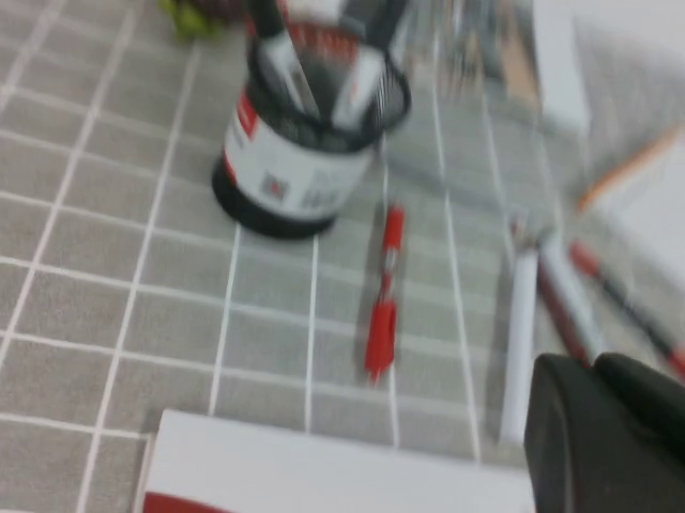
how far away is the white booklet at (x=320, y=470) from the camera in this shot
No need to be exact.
31 centimeters
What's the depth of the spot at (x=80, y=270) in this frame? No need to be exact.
33 centimeters
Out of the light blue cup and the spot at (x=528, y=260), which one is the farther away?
No light blue cup in this image
